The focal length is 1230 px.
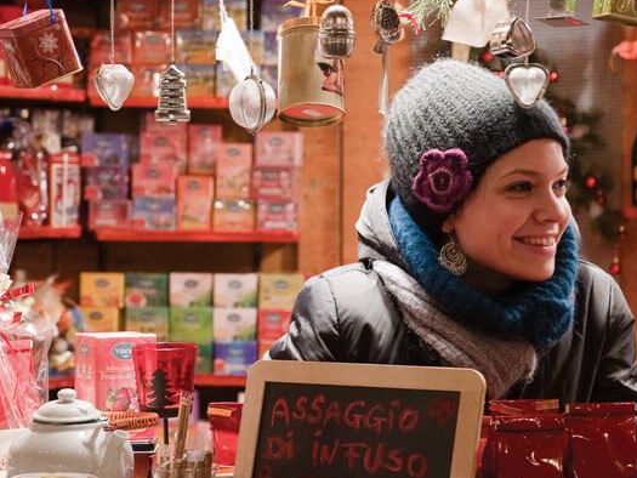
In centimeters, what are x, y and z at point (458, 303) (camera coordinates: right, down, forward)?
(24, 11, 212)

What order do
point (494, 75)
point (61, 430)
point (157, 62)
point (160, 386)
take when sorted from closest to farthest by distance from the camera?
point (61, 430)
point (160, 386)
point (494, 75)
point (157, 62)

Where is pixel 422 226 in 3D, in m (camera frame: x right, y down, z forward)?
(0.19, -0.02, 2.25)

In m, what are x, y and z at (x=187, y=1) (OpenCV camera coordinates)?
(-0.47, -0.86, 4.45)

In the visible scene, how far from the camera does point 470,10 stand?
160cm

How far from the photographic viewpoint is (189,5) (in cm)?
444

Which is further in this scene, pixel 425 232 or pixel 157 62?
pixel 157 62

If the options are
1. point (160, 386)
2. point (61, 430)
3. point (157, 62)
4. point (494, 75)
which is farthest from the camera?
point (157, 62)

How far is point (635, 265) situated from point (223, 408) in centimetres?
331

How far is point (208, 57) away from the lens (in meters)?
4.38

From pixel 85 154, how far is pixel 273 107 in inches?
109

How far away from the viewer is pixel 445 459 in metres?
1.34

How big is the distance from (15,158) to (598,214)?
84.5 inches

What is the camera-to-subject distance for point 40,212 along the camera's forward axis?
14.2 ft

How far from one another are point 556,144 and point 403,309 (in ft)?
1.30

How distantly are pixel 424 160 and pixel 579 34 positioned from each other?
265cm

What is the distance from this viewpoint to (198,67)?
14.3 feet

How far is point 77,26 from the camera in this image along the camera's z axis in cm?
477

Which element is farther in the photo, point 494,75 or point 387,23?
point 494,75

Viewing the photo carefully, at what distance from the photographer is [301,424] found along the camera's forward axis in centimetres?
143

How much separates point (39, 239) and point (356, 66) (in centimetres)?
138

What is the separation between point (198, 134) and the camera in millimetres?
4425

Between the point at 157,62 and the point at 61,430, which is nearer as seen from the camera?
the point at 61,430
